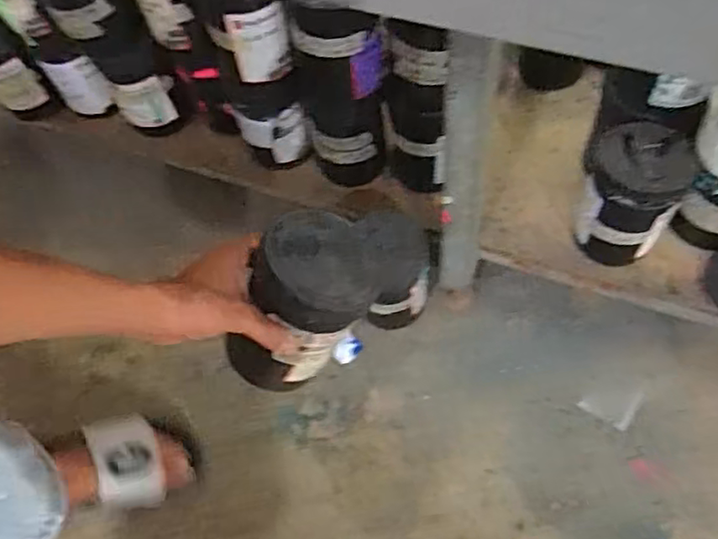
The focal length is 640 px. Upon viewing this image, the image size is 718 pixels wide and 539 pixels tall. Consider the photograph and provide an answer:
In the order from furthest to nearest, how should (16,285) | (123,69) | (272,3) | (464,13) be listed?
(123,69), (272,3), (16,285), (464,13)

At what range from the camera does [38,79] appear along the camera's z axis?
97.7cm

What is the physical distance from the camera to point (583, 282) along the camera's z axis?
2.740ft

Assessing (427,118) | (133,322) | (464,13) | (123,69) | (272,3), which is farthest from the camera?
(123,69)

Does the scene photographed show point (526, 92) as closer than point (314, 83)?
No

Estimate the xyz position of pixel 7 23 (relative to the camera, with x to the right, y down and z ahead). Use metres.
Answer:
(-0.468, -0.328, 0.863)

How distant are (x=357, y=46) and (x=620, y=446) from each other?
23.73 inches

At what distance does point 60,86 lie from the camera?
0.969 metres

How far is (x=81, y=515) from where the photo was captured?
839 mm

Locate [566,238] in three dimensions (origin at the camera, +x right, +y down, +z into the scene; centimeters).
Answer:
(28.0, -4.2, 86.5)

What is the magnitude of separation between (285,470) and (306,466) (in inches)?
1.15

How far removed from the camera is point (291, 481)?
0.860 m

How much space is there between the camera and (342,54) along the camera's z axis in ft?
2.322

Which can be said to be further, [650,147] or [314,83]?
[314,83]

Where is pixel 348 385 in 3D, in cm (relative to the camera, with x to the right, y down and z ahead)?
(-1.5, 16.8, 91.8)

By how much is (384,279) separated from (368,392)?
176 millimetres

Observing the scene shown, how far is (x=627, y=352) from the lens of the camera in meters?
0.884

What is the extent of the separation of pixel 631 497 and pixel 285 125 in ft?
2.161

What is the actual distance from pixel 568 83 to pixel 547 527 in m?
0.619

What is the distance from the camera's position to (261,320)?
0.543 metres

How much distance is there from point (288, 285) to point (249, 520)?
0.450m

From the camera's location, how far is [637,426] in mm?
845

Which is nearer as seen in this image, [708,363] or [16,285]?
[16,285]
